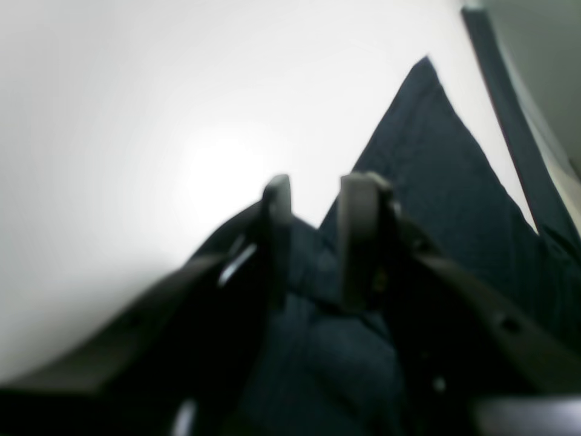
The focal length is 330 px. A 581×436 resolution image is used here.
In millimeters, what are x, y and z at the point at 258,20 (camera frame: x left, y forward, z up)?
(20, 219, 129)

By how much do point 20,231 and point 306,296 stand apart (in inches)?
4.63

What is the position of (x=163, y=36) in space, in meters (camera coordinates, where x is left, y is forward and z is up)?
(0.064, 0.176, 0.093)

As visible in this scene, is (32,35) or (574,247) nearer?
(32,35)

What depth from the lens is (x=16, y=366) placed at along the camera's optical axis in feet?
0.367

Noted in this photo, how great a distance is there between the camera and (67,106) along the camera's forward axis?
142mm

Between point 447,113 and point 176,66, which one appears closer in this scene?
point 176,66

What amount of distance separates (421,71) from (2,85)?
326mm

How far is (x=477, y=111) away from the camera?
1.244 ft

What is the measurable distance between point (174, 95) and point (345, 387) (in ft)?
0.552

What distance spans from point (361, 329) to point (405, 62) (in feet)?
0.868

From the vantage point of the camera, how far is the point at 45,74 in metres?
0.141

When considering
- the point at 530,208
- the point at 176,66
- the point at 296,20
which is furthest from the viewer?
the point at 530,208

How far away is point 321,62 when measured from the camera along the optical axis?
0.793 ft

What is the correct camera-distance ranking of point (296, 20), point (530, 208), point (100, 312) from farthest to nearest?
point (530, 208) → point (296, 20) → point (100, 312)

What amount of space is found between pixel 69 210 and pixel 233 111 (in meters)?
0.094

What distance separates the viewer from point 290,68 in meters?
0.222

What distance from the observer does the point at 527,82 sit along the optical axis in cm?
49.4

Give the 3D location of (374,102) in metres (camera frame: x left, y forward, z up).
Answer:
(-0.069, 0.263, 0.094)

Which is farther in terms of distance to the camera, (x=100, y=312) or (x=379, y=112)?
(x=379, y=112)

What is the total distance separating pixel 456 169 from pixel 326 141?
159 mm

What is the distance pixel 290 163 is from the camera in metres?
0.197

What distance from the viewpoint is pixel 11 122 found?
0.429ft
